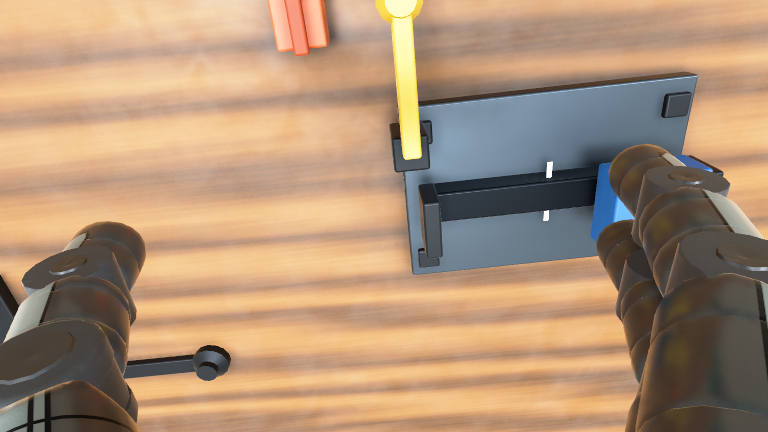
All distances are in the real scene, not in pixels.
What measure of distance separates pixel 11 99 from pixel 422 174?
1.023 feet

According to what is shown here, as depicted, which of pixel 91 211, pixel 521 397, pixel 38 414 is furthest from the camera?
pixel 521 397

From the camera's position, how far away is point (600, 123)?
0.336 m

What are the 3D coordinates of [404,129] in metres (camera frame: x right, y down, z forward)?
(0.013, -0.055, 0.280)

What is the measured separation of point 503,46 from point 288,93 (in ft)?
0.532

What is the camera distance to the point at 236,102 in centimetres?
33.5

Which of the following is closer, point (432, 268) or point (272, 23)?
point (272, 23)

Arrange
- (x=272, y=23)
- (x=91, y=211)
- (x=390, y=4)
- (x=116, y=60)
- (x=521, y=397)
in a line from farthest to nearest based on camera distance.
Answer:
1. (x=521, y=397)
2. (x=91, y=211)
3. (x=116, y=60)
4. (x=272, y=23)
5. (x=390, y=4)

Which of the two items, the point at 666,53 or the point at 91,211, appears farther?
the point at 91,211

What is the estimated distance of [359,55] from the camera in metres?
0.323

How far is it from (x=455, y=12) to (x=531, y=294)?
26.2 centimetres

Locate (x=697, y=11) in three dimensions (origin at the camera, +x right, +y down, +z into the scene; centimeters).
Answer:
(22.3, -14.6, 31.6)

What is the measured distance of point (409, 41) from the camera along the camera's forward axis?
10.11 inches

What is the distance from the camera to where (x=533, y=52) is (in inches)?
12.82

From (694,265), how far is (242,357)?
1.470 ft

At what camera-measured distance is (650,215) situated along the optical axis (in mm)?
93

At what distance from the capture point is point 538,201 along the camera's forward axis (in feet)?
1.114

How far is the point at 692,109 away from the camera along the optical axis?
1.143ft

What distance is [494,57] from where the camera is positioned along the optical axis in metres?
0.326

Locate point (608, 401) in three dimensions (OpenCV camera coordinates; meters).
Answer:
(0.251, 0.207, 0.496)

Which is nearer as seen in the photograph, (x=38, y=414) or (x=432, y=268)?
(x=38, y=414)

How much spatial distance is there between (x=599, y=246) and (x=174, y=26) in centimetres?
31.0
